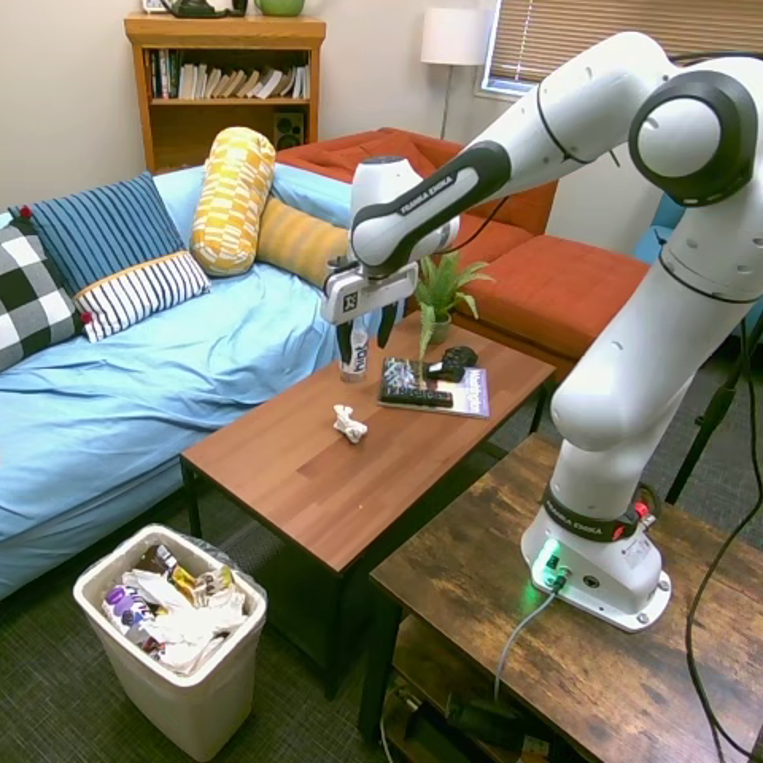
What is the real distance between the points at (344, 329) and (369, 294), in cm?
7.3
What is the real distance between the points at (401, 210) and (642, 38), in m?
0.312
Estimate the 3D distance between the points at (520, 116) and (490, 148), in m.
0.047
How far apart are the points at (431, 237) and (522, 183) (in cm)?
16.4
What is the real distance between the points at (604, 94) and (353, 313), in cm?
49.7
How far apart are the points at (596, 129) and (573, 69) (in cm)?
6.9
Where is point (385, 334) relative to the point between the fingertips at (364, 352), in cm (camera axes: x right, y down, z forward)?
3.8, -3.2, -0.2
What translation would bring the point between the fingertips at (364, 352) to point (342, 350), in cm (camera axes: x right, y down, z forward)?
-4.3, -0.1, -3.5
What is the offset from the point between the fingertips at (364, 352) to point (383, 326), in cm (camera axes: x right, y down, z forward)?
3.4, -4.6, -0.6
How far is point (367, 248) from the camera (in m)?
0.875
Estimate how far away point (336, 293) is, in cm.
101.0
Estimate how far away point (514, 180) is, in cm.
75.3
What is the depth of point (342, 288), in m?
1.013
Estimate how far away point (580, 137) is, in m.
0.700
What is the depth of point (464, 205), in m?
0.781
